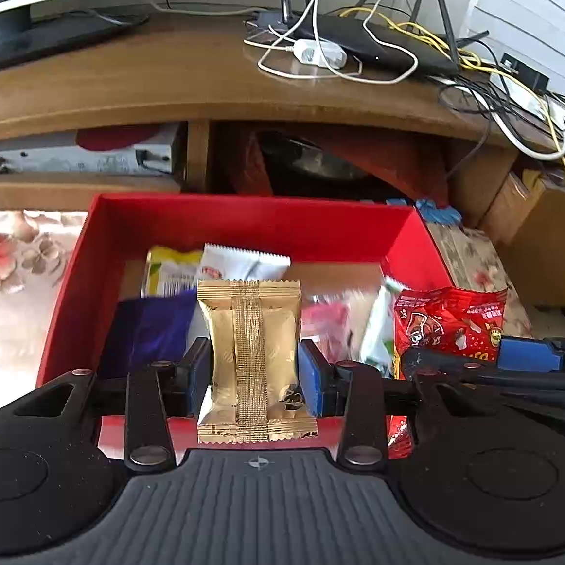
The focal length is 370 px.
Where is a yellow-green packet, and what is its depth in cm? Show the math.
Pixel: (169, 272)
Edges: (146, 271), (195, 275)
Size in pixels = sqrt((195 - 146)^2 + (275 - 271)^2) = 49 px
True size ≈ 4.3 cm
Distance from the camera = focal length * true size / size in pixels = 370 * 4.3 / 49 = 32.5 cm
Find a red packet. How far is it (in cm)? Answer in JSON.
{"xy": [449, 321], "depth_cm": 16.4}
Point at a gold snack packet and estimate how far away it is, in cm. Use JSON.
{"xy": [252, 350], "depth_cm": 15.3}
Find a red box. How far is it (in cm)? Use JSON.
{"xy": [250, 221], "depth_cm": 30.9}
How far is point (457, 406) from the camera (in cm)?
8.0
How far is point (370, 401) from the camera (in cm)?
8.1
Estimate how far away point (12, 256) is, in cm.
31.0
